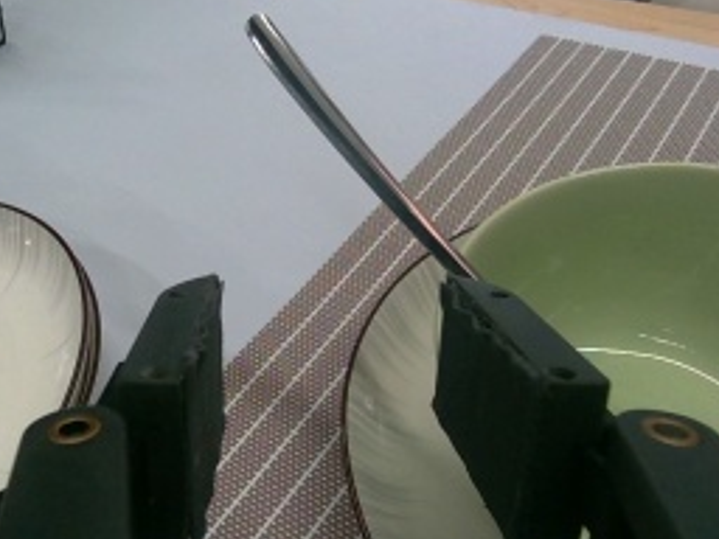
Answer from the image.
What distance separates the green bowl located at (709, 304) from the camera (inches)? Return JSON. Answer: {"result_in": 7.6}
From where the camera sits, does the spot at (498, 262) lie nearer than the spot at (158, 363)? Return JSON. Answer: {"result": false}
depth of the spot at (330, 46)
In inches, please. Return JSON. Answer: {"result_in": 15.3}
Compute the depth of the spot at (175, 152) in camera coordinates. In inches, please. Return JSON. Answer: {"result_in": 12.6}
